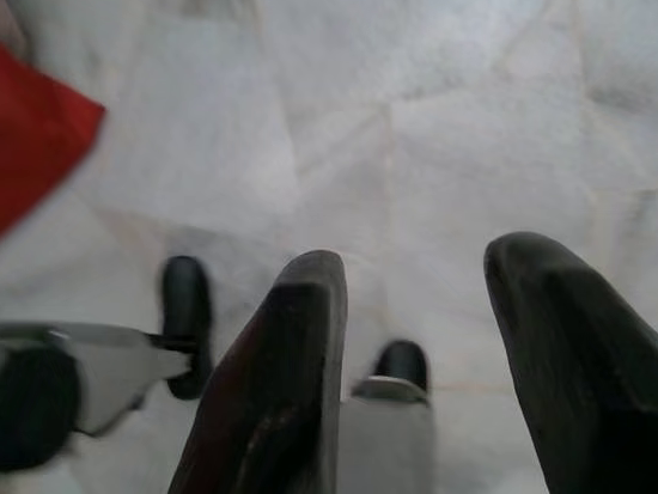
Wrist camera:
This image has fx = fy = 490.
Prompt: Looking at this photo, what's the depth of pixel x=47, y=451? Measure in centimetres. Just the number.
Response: 36.0

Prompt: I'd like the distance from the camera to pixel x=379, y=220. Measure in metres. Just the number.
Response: 0.654

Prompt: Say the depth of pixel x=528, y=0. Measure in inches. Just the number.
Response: 24.7

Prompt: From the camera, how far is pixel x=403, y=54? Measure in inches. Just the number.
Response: 25.7

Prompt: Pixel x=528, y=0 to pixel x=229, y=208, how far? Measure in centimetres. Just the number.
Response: 49.5

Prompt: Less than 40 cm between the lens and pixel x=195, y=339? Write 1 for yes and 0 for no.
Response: 0

